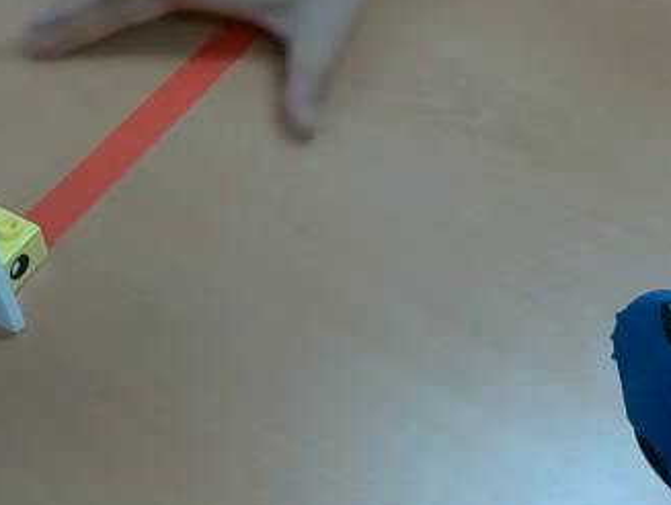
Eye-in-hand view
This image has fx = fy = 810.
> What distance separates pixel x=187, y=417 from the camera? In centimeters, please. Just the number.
31.0
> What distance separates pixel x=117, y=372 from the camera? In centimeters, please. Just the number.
31.8
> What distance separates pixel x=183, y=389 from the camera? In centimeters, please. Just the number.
31.7
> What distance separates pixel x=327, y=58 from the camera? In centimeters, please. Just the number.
39.5
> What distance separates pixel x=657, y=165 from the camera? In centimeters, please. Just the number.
40.7
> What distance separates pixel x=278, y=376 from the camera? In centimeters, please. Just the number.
32.3
